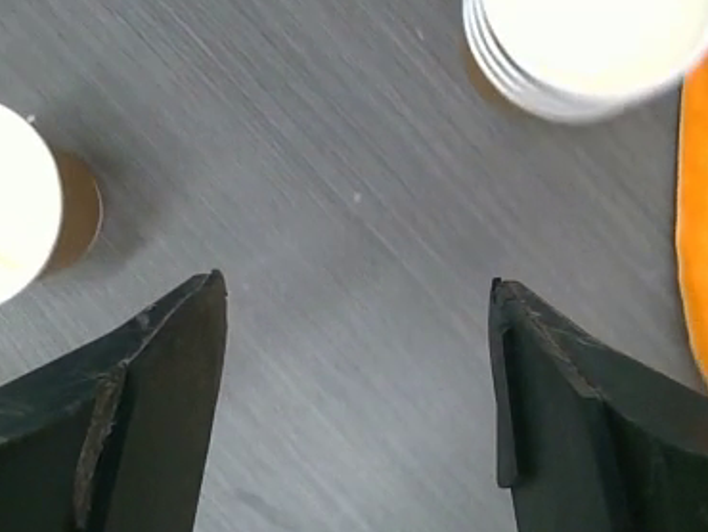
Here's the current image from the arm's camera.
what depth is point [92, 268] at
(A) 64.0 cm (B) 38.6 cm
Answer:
B
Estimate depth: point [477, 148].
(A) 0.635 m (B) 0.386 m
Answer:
B
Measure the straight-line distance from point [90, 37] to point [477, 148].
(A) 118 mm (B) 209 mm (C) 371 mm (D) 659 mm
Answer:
B
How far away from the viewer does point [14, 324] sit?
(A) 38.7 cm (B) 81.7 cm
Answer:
A
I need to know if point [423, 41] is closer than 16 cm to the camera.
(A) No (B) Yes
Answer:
A
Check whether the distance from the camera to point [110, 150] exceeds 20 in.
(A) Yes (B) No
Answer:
B
